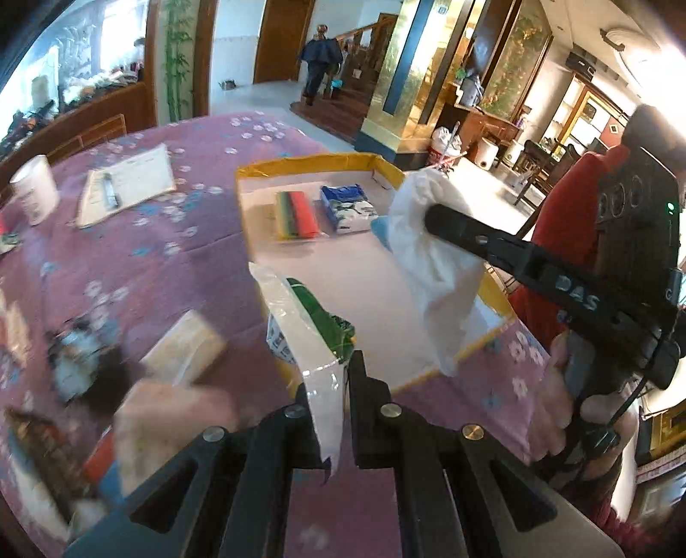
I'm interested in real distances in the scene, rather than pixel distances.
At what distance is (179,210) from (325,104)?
3.056m

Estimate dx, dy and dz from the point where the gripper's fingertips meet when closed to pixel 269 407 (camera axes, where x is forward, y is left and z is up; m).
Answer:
(0.057, 0.057, -0.058)

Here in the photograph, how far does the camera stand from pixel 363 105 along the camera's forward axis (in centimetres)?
241.1

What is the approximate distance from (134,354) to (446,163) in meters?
2.500

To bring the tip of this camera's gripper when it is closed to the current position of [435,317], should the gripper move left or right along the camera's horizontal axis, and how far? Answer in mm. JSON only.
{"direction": "right", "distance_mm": 53}

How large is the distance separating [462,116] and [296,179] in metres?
2.409

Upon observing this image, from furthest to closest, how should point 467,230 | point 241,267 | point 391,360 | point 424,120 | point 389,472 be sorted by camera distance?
point 424,120, point 241,267, point 391,360, point 389,472, point 467,230

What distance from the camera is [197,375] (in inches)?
6.93

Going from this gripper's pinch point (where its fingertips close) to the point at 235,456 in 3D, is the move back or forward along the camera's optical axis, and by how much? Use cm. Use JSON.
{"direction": "back", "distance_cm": 6.6}

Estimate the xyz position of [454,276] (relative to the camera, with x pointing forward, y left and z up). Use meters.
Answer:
(0.133, -0.061, 0.007)

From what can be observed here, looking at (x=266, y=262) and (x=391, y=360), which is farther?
(x=266, y=262)

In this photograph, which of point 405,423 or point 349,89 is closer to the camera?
point 405,423

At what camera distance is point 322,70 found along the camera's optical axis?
221.9cm

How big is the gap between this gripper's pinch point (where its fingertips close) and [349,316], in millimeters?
121

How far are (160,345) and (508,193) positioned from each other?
3579mm

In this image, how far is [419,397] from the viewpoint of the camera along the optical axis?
0.216 meters

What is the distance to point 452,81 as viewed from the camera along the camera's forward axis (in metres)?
1.507

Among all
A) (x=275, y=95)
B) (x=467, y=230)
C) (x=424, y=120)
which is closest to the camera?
(x=467, y=230)

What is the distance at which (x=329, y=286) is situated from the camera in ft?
0.877

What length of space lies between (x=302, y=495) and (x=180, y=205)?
36.3 centimetres

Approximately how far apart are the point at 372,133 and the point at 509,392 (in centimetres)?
228.3

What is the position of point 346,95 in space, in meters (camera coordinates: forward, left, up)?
(2.575, -0.055, 2.353)

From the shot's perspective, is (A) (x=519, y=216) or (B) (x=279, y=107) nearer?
(A) (x=519, y=216)

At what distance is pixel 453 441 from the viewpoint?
0.224 feet

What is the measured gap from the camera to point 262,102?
2.725 m

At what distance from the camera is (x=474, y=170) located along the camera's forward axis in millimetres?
2751

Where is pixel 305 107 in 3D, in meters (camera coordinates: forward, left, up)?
(2.609, 0.437, 2.202)
